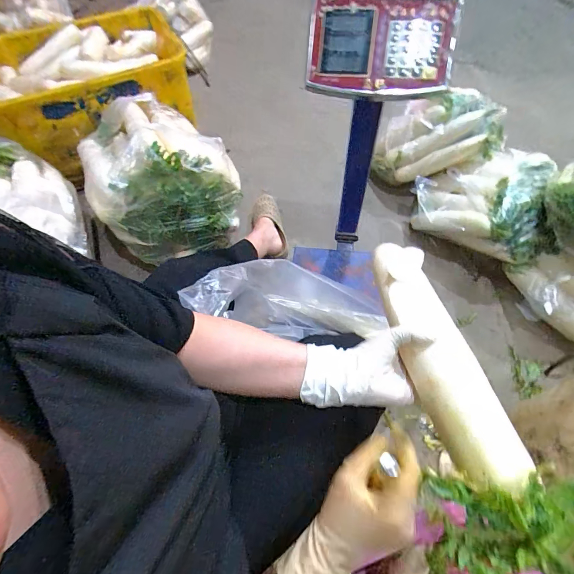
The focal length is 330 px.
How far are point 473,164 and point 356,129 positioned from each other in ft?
1.713

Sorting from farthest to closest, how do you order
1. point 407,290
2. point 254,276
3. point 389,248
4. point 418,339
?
point 254,276 > point 389,248 > point 407,290 > point 418,339

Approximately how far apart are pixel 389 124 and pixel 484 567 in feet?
3.806

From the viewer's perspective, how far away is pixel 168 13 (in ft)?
4.365

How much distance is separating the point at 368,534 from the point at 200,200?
2.428 ft

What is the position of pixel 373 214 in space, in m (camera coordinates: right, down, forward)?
(0.294, -0.249, 1.119)

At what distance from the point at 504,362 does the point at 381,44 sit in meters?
0.803

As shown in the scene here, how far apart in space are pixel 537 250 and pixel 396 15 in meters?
0.707

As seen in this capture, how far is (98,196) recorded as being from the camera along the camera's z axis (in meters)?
0.814

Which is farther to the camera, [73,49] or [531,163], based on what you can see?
[73,49]

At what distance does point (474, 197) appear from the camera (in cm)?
93.6

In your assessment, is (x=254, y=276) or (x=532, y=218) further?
(x=532, y=218)

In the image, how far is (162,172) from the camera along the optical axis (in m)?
0.719

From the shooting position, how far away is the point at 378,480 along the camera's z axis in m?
0.311

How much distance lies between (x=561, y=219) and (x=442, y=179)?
354 mm

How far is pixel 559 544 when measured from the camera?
26.8 centimetres

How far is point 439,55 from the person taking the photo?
1.731 ft

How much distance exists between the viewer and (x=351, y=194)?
0.905 metres

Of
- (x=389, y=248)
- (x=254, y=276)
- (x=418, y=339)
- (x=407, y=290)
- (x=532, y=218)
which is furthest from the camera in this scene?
(x=532, y=218)

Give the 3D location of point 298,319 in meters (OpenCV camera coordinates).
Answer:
(0.023, 0.063, 0.642)

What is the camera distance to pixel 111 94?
0.932m

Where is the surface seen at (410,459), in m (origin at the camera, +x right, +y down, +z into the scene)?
(0.119, 0.166, 0.314)

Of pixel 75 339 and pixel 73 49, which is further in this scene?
pixel 73 49
